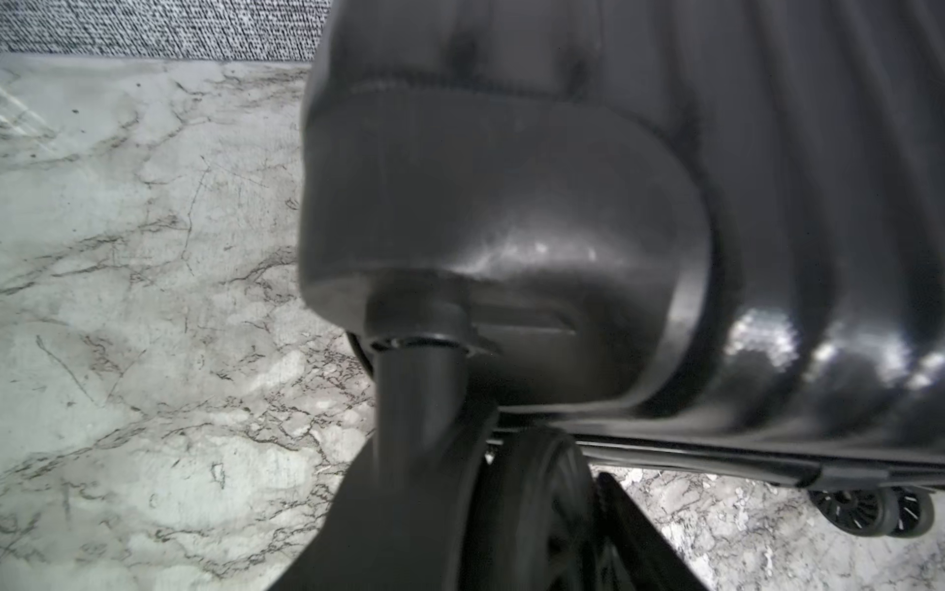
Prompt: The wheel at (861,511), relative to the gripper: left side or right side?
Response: Pretty sure it's right.

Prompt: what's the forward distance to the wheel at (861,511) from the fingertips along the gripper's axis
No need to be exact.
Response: 9 centimetres along the approach axis.

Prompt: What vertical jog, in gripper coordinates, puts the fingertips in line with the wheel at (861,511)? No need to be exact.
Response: It's 15 centimetres down.

